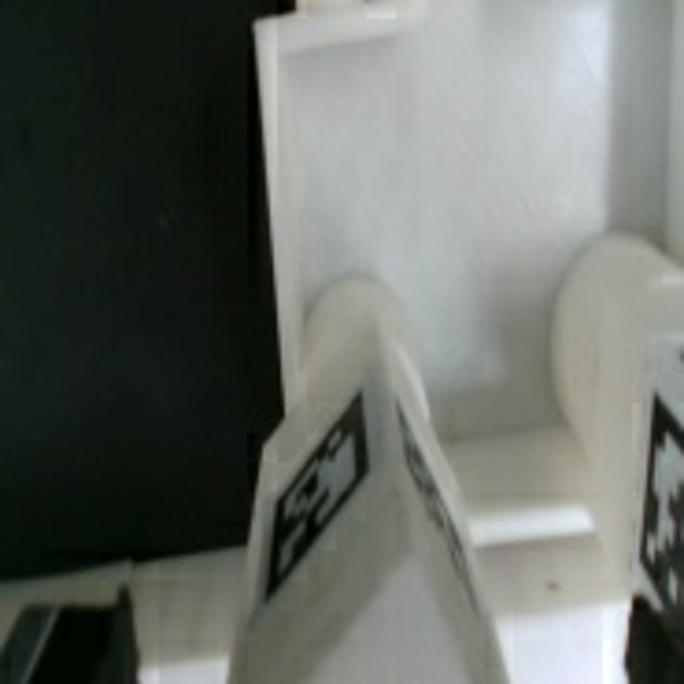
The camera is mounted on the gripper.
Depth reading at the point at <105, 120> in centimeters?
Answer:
14.4cm
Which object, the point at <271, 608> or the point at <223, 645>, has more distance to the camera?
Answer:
the point at <223, 645>
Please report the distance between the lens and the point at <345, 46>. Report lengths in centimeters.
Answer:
13.8cm
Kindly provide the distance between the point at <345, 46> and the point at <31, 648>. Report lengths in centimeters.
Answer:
9.7cm
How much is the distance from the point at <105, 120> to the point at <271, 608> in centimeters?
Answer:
9.4cm
